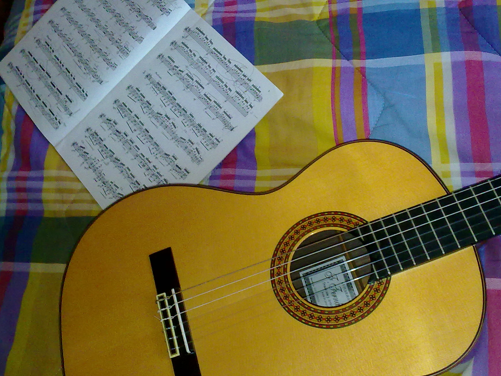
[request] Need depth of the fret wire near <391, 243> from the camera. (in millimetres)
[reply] I'd estimate 658 mm.
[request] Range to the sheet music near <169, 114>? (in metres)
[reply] 0.822 m, roughly.
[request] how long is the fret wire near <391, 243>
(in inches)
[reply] I'd say 2.6 in.
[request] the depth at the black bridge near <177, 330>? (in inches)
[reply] That's 25.3 in.
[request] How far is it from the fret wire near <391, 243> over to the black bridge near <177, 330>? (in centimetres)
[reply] Somewhere around 25.9 cm.
